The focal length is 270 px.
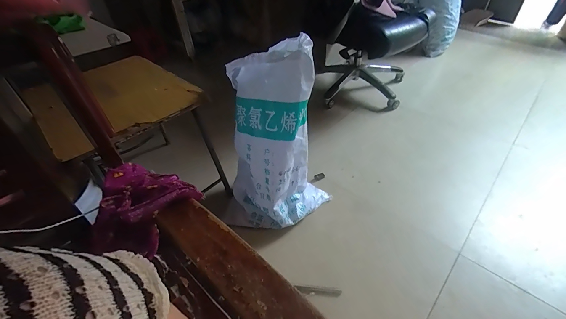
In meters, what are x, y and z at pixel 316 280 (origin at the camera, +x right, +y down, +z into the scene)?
(0.114, 0.413, 0.918)

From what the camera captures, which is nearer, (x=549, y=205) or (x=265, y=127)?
(x=265, y=127)

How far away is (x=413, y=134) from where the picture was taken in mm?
1403

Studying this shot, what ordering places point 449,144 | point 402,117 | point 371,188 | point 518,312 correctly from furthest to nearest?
1. point 402,117
2. point 449,144
3. point 371,188
4. point 518,312

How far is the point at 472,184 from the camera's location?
114.9 cm

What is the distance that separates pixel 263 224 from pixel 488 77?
1.888 meters

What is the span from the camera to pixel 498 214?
1035 millimetres

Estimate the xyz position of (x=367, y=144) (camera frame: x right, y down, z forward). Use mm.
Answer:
(432, -79, 1381)

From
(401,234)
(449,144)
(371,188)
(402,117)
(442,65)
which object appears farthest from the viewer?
(442,65)

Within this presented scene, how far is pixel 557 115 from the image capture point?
57.34 inches

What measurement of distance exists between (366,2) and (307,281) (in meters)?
1.274

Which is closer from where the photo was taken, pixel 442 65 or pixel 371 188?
pixel 371 188

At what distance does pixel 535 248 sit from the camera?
36.93 inches

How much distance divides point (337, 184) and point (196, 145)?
773mm

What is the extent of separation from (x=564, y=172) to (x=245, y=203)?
4.564ft

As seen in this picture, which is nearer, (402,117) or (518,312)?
(518,312)

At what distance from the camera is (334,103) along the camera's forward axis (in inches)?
65.43

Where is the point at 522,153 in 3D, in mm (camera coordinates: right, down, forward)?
(1137, -29, 1279)

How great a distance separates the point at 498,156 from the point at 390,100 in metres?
0.589

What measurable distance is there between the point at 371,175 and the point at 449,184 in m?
0.324

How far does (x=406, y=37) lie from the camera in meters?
1.368

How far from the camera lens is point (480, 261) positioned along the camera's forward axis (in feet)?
2.980

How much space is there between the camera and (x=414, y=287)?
0.872 meters
